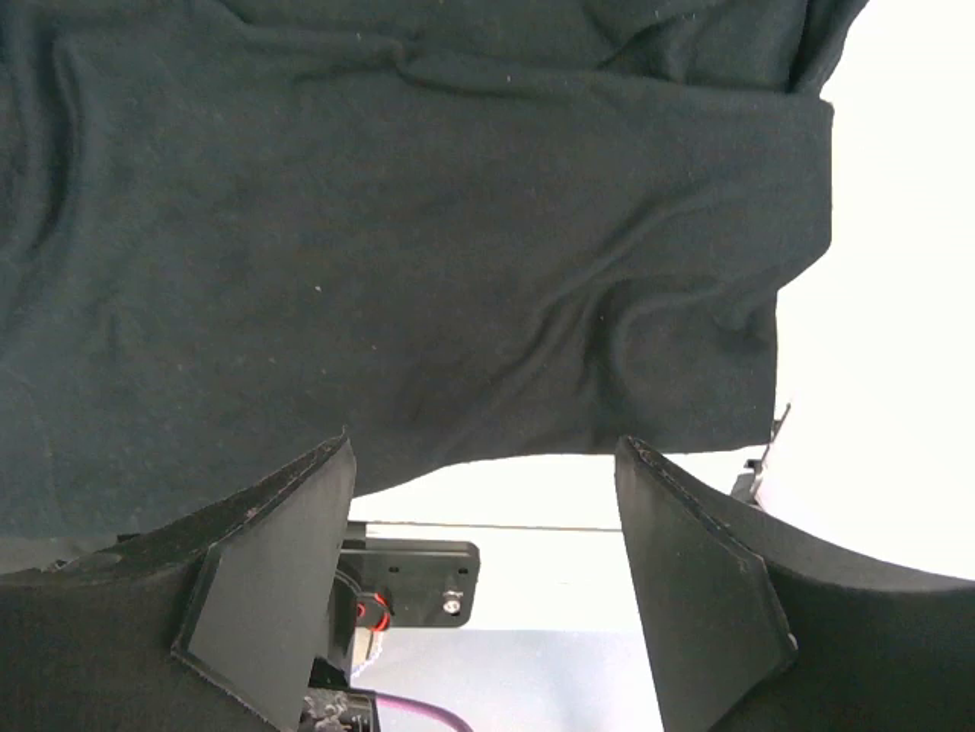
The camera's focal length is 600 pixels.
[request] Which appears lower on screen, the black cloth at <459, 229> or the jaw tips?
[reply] The jaw tips
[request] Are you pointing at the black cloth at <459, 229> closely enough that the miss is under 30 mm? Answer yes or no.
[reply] Yes
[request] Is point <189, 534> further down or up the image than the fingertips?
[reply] Down
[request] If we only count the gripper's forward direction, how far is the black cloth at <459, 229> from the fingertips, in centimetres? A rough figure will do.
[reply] 11 cm
